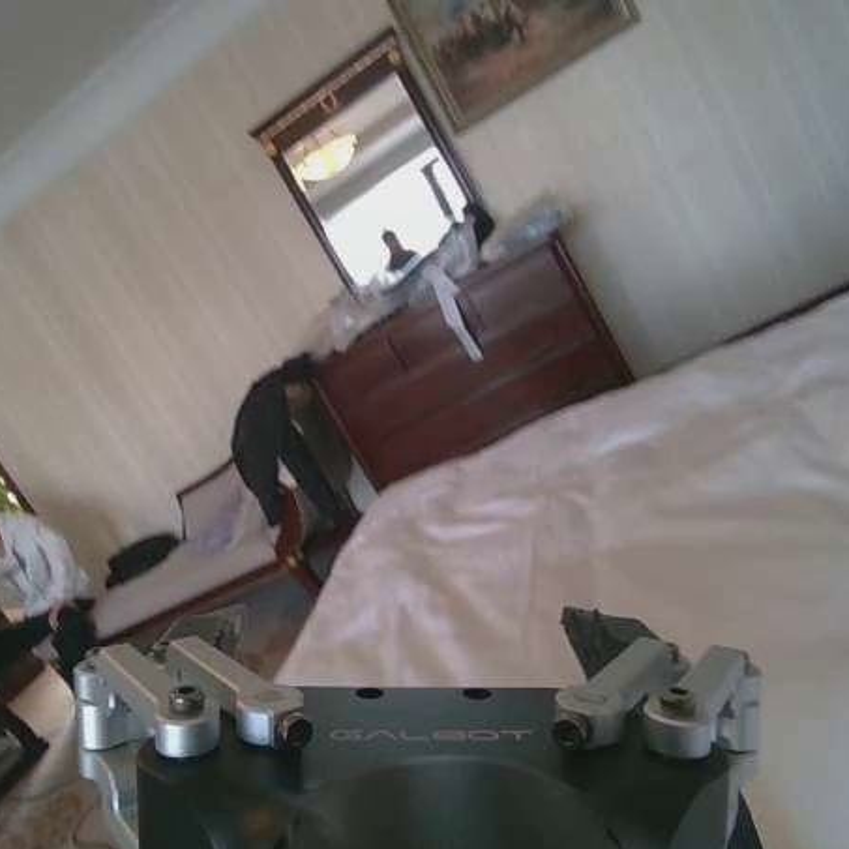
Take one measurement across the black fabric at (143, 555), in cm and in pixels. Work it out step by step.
Physical size ≈ 40.5 cm
Endpoints: (109, 572), (177, 539)
Apparent size = √((177 - 109)² + (572 - 539)²) = 76 px
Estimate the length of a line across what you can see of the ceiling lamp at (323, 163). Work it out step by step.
Physical size ≈ 29.6 cm
Endpoints: (300, 179), (356, 141)
Apparent size = √((356 - 300)² + (179 - 141)²) = 68 px
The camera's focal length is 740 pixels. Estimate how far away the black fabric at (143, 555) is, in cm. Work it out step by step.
Depth = focal length × physical size / apparent size = 740 × 40.5 / 76 = 394.3 cm
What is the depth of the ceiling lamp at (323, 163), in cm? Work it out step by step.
Depth = focal length × physical size / apparent size = 740 × 29.6 / 68 = 322.1 cm
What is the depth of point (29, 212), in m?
3.707
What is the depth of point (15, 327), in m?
3.956
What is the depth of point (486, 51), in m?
2.963
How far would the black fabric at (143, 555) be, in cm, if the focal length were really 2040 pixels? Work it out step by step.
Depth = focal length × physical size / apparent size = 2040 × 40.5 / 76 = 1087.1 cm
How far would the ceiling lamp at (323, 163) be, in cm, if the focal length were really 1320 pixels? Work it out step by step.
Depth = focal length × physical size / apparent size = 1320 × 29.6 / 68 = 574.6 cm
